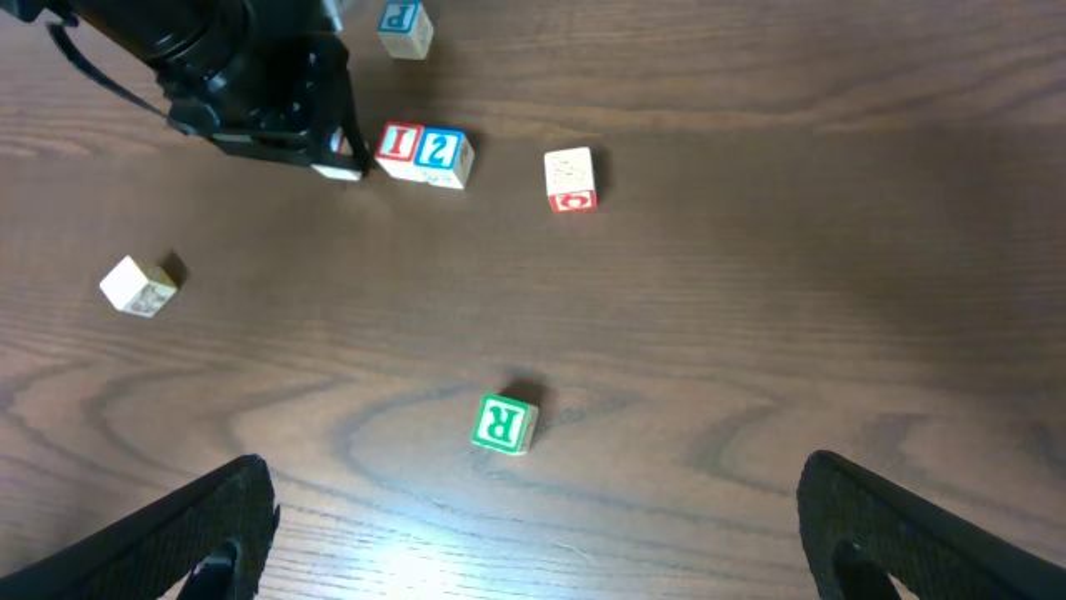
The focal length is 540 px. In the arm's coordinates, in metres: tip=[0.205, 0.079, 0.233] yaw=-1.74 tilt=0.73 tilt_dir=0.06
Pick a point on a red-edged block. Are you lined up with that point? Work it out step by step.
Red-edged block: at (402, 134)
Where the gripper would land if lowered straight down: (609, 465)
Error right in the picture ≈ -0.133 m
Error up in the picture ≈ 0.220 m
Picture right, in the arm's axes = (cos(yaw), sin(yaw)) = (cos(-1.74), sin(-1.74)) = (-0.168, -0.986)
Picture up, in the arm's axes = (-sin(yaw), cos(yaw)) = (0.986, -0.168)
Move = error right × picture right + error up × picture up = -0.133 × (-0.168, -0.986) + 0.220 × (0.986, -0.168) = (0.239, 0.094) m
Target = tip + move = (0.205, 0.079) + (0.239, 0.094) = (0.444, 0.173) m
Distance to move = √(0.239² + 0.094²) = 0.257 m
Lined up (within 0.02 m)? 0.257 ≥ 0.02, so no
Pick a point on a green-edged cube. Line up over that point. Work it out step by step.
Green-edged cube: at (505, 422)
Where the gripper would land if lowered straight down: (609, 465)
Error right in the picture ≈ -0.057 m
Error up in the picture ≈ 0.024 m
Picture right, in the arm's axes = (cos(yaw), sin(yaw)) = (cos(-1.74), sin(-1.74)) = (-0.168, -0.986)
Picture up, in the arm's axes = (-sin(yaw), cos(yaw)) = (0.986, -0.168)
Move = error right × picture right + error up × picture up = -0.057 × (-0.168, -0.986) + 0.024 × (0.986, -0.168) = (0.033, 0.052) m
Target = tip + move = (0.205, 0.079) + (0.033, 0.052) = (0.238, 0.131) m
Distance to move = √(0.033² + 0.052²) = 0.062 m
Already lined up (within 0.02 m)? 0.062 ≥ 0.02, so no
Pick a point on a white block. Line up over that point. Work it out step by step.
White block: at (139, 290)
Where the gripper would land if lowered straight down: (609, 465)
Error right in the picture ≈ -0.333 m
Error up in the picture ≈ 0.118 m
Picture right, in the arm's axes = (cos(yaw), sin(yaw)) = (cos(-1.74), sin(-1.74)) = (-0.168, -0.986)
Picture up, in the arm's axes = (-sin(yaw), cos(yaw)) = (0.986, -0.168)
Move = error right × picture right + error up × picture up = -0.333 × (-0.168, -0.986) + 0.118 × (0.986, -0.168) = (0.172, 0.309) m
Target = tip + move = (0.205, 0.079) + (0.172, 0.309) = (0.377, 0.388) m
Distance to move = √(0.172² + 0.309²) = 0.354 m
Already lined up (within 0.02 m)? 0.354 ≥ 0.02, so no
